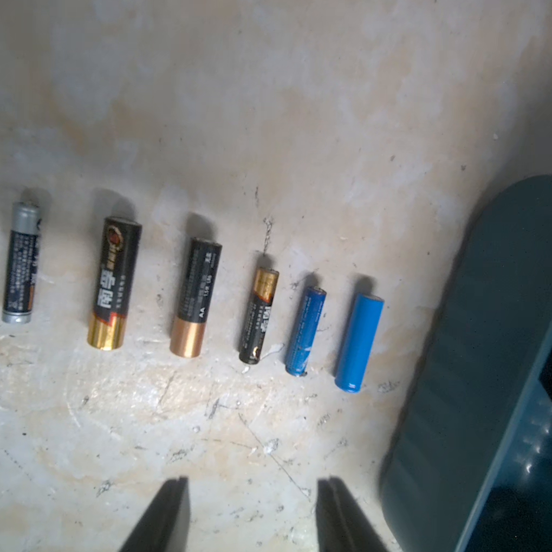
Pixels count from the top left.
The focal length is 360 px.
How long is a straight line from the fingertips to the black-and-silver battery at (24,244)?
Estimated at 0.114 m.
What distance is the black-and-gold battery at (121,240) from the robot's fingertips?
0.095 m, roughly.
